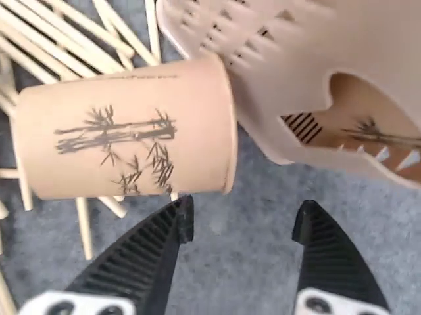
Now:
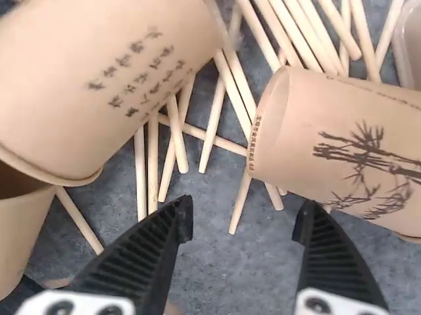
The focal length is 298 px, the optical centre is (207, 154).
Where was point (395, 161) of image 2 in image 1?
[133, 128]
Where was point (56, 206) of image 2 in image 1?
out of view
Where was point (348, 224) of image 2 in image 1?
[204, 206]
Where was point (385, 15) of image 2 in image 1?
[146, 14]
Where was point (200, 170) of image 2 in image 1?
[25, 207]
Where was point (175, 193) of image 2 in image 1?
[15, 240]
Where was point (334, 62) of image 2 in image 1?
[115, 66]
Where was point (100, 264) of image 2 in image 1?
on the gripper
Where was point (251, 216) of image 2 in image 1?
[106, 234]
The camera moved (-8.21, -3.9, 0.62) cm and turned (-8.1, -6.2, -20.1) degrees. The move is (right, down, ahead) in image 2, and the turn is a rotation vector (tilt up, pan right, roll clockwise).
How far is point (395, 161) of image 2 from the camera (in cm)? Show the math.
Same point in image 1: (133, 128)
Lens distortion: small
Without the rotation = (133, 128) rotated by (8.1, 6.2, 20.1) degrees = (185, 68)
Disparity in x = 185 - 395 = -210 px
Pixels from centre = 185 - 207 = -22 px
Depth = (focal length * move right - pixels from centre * move ahead) / disparity = (298 * (-8.21) - (-22) * 0.62) / (-210) = (-2446.58 - (-13.64)) / (-210) = -2432.94 / (-210) = 11.6 cm
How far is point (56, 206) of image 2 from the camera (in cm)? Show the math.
Same point in image 1: out of view, so can't triangulate
Depth ~ 18.8 cm
